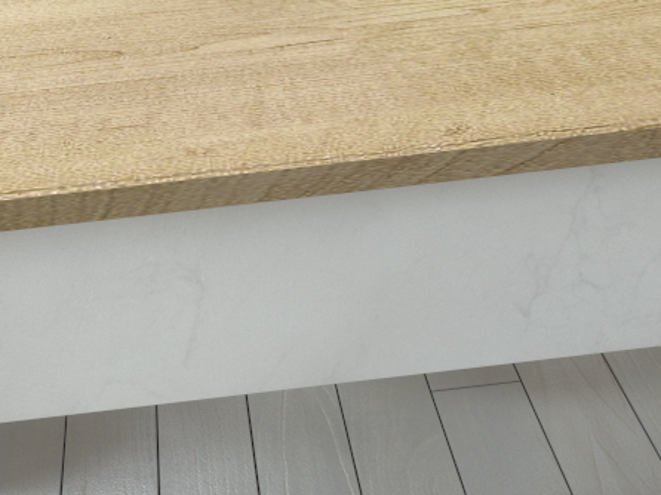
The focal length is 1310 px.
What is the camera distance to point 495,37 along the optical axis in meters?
0.89

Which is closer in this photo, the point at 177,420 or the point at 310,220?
the point at 310,220

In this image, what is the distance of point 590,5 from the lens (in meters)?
0.93

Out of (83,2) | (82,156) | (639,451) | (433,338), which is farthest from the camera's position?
(639,451)

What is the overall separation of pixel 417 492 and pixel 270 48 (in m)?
0.93

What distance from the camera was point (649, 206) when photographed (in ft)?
2.75

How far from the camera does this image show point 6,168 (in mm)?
757

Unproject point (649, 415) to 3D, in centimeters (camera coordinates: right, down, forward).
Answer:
(43, 23, 182)

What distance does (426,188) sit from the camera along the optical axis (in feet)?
2.66

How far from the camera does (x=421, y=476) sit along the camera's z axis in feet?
5.67

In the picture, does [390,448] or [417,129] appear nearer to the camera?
[417,129]

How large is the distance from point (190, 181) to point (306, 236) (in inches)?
4.1

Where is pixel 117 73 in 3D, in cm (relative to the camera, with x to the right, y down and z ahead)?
(-14, -12, 88)

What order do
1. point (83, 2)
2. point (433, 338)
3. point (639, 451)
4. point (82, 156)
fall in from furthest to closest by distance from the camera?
point (639, 451)
point (83, 2)
point (433, 338)
point (82, 156)

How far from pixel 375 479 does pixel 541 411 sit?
268 mm

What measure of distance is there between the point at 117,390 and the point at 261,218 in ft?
0.51

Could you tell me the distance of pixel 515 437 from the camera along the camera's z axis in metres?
1.79

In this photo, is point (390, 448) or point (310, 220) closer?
point (310, 220)

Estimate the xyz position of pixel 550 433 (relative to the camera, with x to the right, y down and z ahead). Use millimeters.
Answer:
(296, 251, 1794)

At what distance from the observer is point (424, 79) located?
0.84 metres

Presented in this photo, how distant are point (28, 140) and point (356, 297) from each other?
229 mm

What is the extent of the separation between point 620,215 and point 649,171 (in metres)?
0.03

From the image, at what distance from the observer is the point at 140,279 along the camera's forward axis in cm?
82
